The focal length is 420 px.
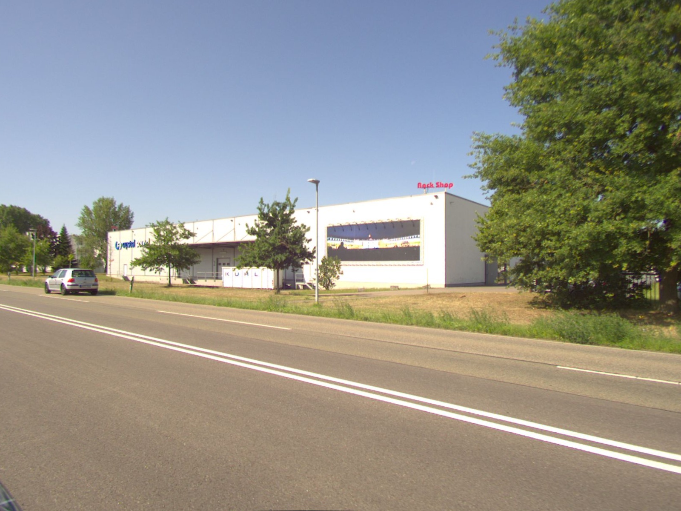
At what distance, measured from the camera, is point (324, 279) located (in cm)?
4156

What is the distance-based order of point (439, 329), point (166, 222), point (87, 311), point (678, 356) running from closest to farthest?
1. point (678, 356)
2. point (439, 329)
3. point (87, 311)
4. point (166, 222)

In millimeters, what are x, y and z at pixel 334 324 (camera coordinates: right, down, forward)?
(-191, 1870, 11937)

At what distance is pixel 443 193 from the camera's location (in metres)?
39.6

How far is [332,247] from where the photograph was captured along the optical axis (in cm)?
4729

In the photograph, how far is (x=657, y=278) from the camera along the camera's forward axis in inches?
749

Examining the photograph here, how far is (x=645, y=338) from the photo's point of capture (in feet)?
29.9

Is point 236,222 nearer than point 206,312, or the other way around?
point 206,312

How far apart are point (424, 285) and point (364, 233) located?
845 cm

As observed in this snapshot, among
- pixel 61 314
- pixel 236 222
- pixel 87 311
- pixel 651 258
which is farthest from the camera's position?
pixel 236 222

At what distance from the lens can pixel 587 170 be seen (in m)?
14.2

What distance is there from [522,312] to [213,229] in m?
50.6

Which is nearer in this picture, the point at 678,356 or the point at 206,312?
the point at 678,356

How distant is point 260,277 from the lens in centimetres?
4746

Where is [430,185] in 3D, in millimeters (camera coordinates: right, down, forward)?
(8465, -6528, 41143)

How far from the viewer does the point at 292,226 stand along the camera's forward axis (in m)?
27.5

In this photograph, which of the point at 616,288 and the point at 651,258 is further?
the point at 616,288

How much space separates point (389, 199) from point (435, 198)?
4.79 m

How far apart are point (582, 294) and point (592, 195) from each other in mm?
7703

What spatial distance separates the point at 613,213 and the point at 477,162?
247 inches

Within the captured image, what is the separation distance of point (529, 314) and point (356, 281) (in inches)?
1124

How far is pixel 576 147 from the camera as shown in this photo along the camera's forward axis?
1434 cm

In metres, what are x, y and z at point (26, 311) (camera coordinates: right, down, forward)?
(-9.98, 1.75, 12.77)
